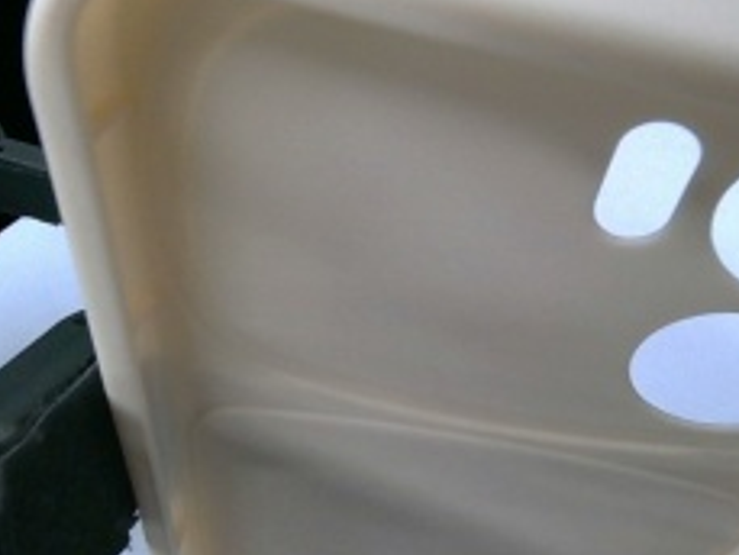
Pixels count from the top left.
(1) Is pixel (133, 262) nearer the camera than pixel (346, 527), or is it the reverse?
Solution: Pixel (133, 262)
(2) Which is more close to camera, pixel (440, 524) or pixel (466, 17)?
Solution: Pixel (466, 17)
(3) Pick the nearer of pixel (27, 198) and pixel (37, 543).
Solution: Pixel (37, 543)
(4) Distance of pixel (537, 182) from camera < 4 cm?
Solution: No
